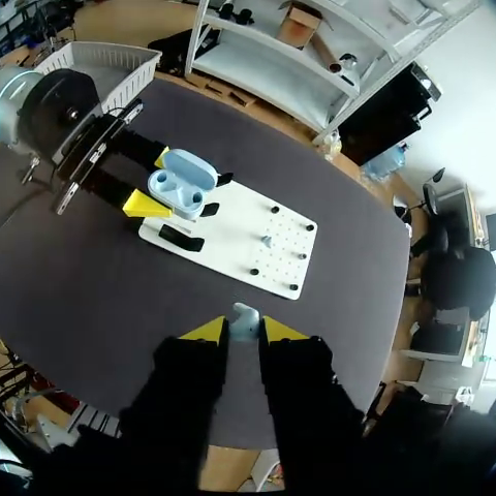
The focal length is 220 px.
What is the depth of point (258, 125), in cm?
44.2
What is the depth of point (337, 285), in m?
0.429
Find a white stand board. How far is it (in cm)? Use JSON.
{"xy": [235, 250], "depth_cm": 36.1}
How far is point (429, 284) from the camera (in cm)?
118.5
